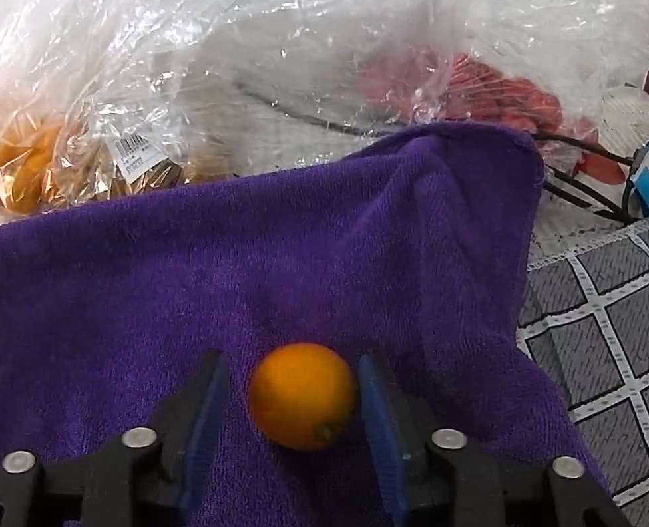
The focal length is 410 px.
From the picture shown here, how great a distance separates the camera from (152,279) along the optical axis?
6.89 inches

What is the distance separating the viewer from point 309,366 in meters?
0.110

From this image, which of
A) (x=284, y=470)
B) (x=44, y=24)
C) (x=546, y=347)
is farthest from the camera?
(x=44, y=24)

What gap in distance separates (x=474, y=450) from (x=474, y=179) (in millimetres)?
116

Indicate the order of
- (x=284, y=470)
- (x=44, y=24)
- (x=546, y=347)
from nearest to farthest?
(x=284, y=470) < (x=546, y=347) < (x=44, y=24)

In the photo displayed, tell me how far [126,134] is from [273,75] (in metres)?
0.087

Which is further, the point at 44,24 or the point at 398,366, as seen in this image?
the point at 44,24

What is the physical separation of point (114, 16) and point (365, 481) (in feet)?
0.859

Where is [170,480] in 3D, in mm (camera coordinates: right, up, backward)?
(-29, -41, -66)

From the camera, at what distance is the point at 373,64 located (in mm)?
170

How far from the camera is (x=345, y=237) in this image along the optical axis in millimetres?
166

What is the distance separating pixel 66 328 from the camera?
0.537 ft

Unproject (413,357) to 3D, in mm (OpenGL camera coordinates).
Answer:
(30, -32, -135)

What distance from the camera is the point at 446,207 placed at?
0.144 metres

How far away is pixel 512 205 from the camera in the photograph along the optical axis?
16.2cm

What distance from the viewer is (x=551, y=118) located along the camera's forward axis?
19.4 centimetres

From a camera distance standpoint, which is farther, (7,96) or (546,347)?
(7,96)

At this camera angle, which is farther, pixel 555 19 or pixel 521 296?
pixel 555 19

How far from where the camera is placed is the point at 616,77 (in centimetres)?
23.7

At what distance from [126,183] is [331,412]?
166 millimetres

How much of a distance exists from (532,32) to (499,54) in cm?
3.1

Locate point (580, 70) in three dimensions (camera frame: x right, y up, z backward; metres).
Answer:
(0.175, 0.127, -0.214)
